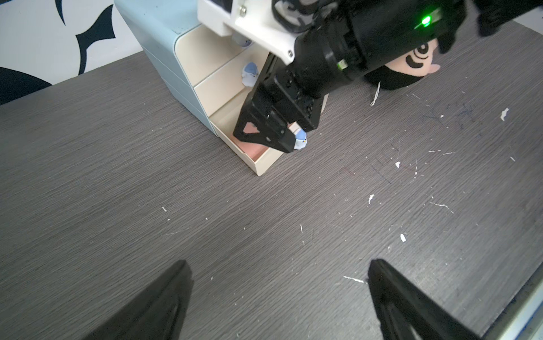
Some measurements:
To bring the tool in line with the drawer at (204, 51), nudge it left.
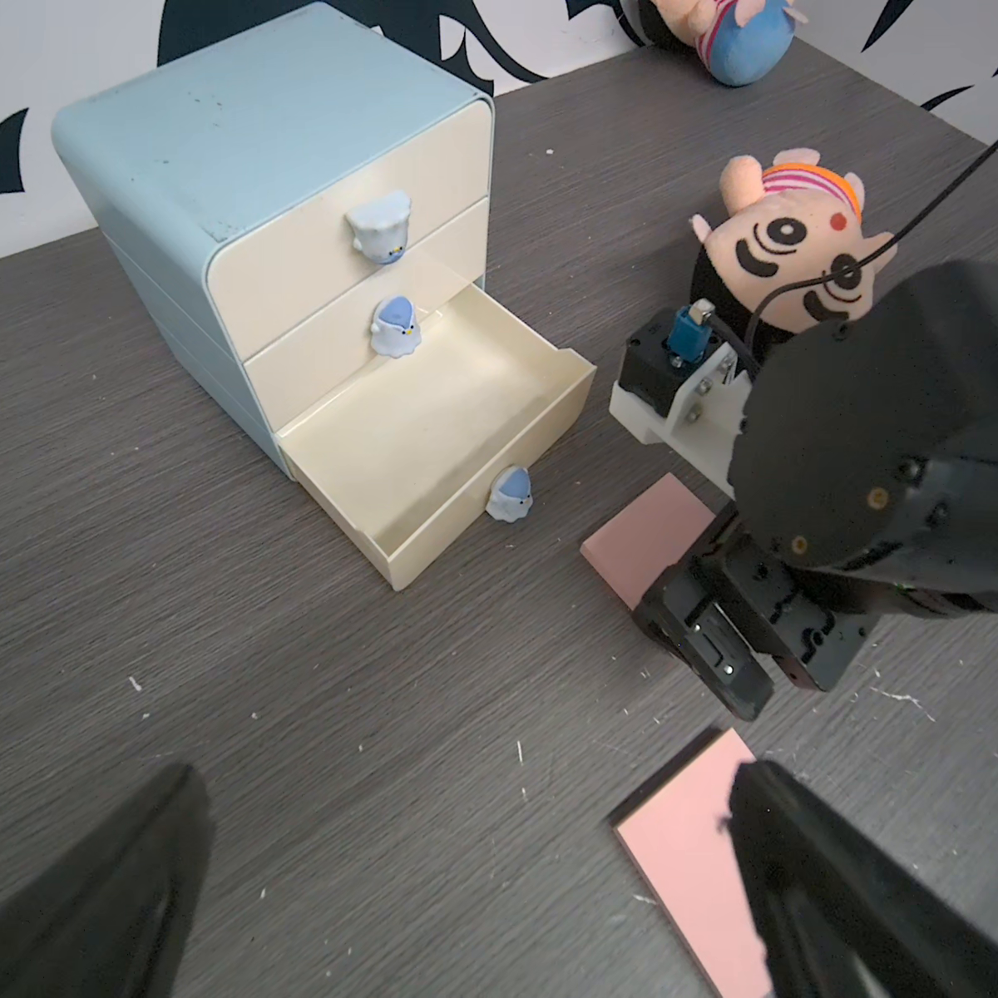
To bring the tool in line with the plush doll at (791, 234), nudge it right.
